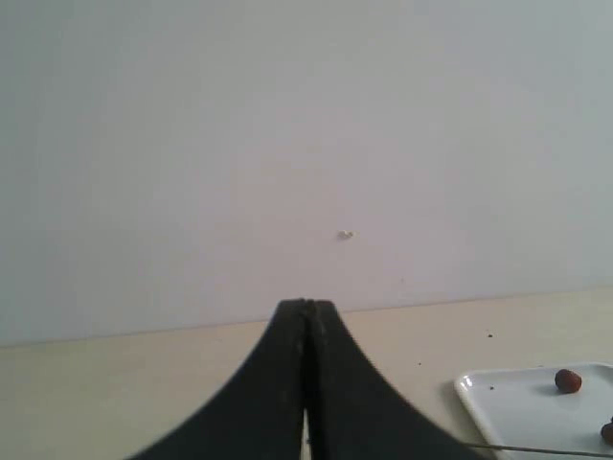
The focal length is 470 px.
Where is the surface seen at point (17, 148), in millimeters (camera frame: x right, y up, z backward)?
(-345, 73, -573)

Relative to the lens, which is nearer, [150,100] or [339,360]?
[339,360]

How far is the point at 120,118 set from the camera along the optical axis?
1.906 ft

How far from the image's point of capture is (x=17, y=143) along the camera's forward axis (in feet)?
1.875

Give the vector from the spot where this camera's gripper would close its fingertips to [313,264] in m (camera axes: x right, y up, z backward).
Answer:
(0.011, -0.048, -0.555)

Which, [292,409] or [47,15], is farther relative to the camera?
[47,15]

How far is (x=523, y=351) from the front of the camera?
1.947 feet

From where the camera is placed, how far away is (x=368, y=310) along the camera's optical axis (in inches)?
28.09

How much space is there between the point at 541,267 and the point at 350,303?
0.305 meters

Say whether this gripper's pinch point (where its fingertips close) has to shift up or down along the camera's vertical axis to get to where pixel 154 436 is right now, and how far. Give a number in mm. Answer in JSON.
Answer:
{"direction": "down", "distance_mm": 188}

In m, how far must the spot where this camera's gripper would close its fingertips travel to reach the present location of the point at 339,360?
0.034

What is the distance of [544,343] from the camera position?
60.9cm

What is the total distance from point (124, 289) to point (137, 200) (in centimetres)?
12.7

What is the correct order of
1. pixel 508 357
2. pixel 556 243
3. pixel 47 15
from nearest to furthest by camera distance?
1. pixel 47 15
2. pixel 508 357
3. pixel 556 243

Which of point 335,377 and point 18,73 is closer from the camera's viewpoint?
point 335,377

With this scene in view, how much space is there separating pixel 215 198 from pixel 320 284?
0.642 feet

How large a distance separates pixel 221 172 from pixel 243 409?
0.562 meters

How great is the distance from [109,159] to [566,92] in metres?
0.619

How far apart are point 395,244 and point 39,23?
526 millimetres

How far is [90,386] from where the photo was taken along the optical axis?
54.5cm

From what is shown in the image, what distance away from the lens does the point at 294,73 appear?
23.51 inches

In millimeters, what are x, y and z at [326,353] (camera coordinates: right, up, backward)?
(4, -27, -89)

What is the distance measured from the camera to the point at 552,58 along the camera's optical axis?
645mm

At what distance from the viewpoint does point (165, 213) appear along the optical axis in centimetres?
62.1

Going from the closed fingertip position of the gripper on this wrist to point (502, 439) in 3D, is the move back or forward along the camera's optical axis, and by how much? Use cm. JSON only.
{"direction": "forward", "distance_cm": 32.2}

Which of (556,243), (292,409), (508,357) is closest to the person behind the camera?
(292,409)

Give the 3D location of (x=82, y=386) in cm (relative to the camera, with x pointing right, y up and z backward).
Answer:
(-25.4, -20.4, -54.6)
